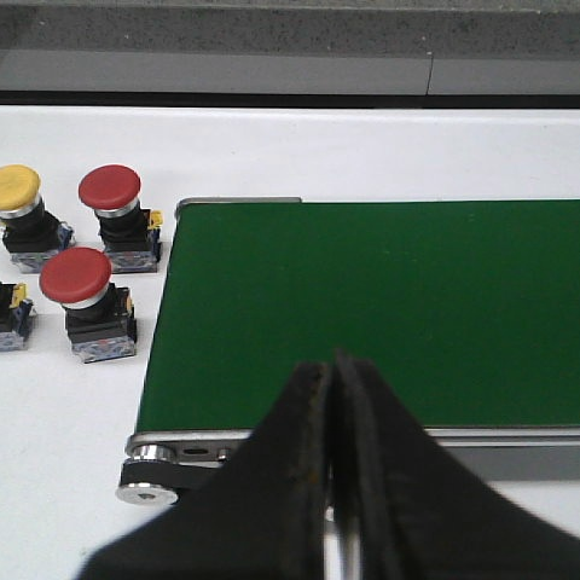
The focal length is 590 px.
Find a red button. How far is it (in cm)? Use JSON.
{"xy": [111, 186], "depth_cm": 37.3}
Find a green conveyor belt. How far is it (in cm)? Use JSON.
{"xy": [503, 313], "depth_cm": 32.2}
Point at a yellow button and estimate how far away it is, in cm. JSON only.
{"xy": [9, 187], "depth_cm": 37.1}
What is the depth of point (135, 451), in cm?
27.4
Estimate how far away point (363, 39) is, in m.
0.488
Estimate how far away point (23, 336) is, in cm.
37.6
